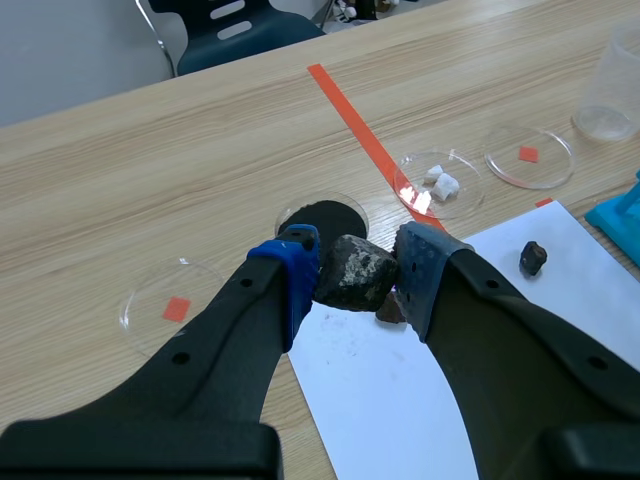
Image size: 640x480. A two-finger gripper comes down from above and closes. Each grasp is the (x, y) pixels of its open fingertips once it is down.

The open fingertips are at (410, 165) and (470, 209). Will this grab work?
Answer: Yes

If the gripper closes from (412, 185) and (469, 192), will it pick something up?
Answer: Yes

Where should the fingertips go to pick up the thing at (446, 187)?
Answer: [[419, 171], [463, 200]]

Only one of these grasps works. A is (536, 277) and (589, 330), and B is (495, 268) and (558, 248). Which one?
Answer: B

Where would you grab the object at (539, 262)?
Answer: [[507, 248], [551, 275]]

